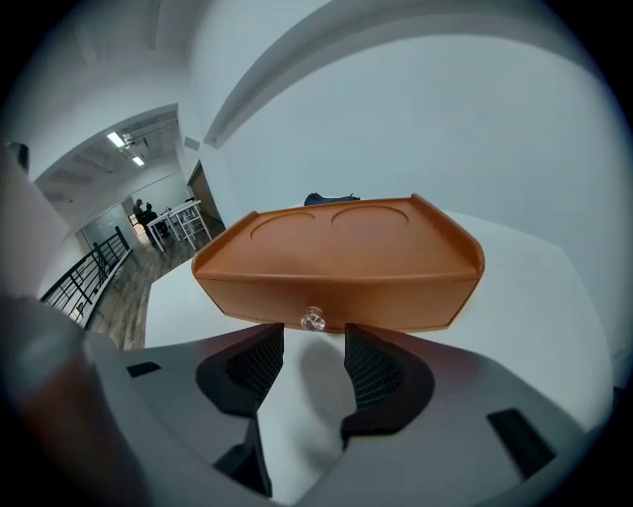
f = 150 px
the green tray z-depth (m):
no green tray in view
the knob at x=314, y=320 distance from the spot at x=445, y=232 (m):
0.13
